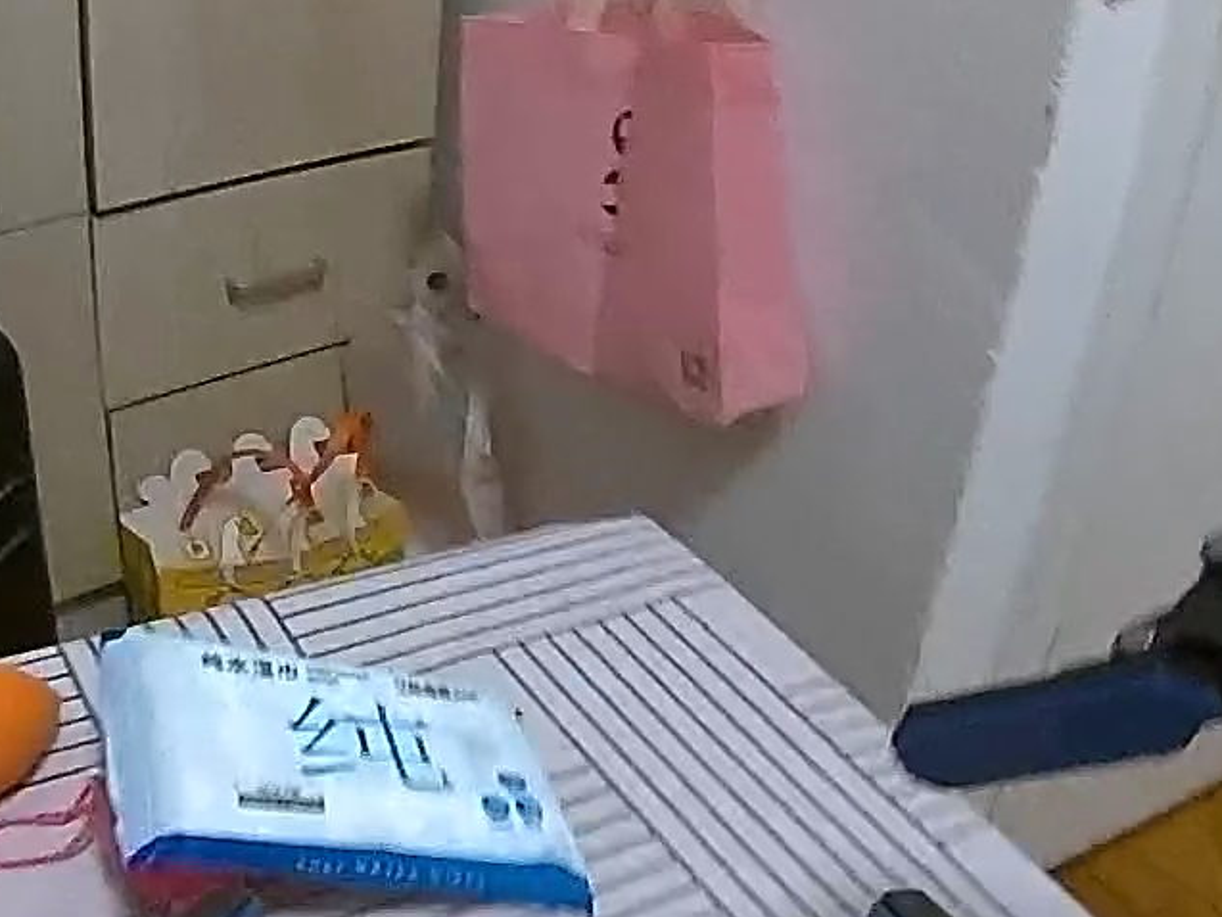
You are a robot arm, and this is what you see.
Input: Pushing the blue-and-white packet at 235,754 from its right side in the image, would it travel toward the middle or the edge of the photo?
Output: The edge
Input: With sorted(objs, key=lambda o: -o.x), would the blue-and-white packet at 235,754 appear before or after a detection at the image's centre column?
Output: After
